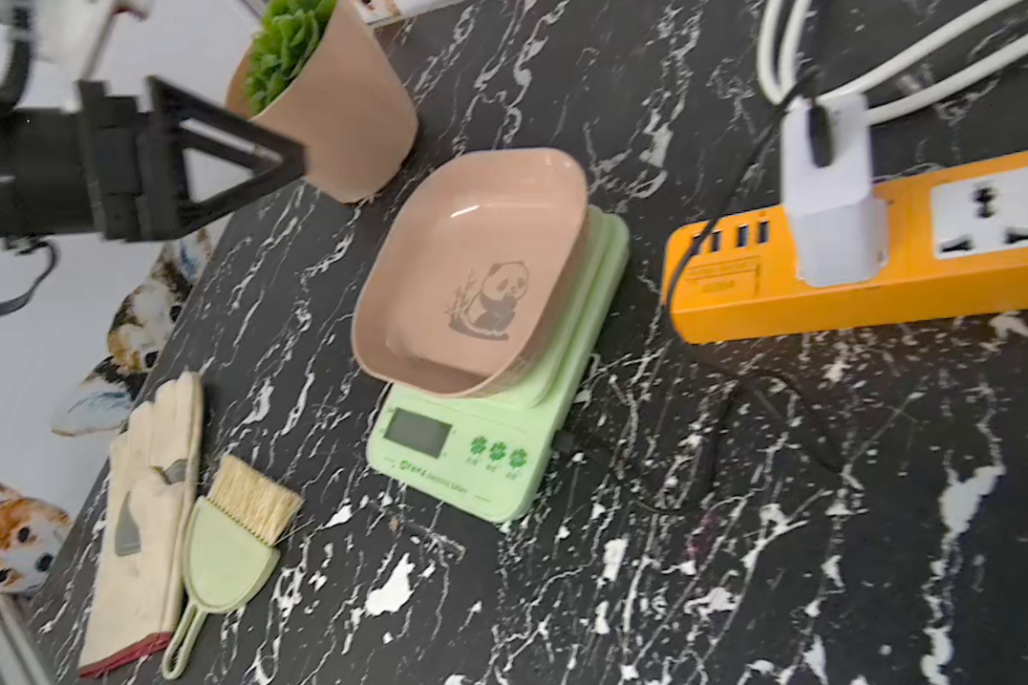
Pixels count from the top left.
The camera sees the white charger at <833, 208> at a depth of 237mm.
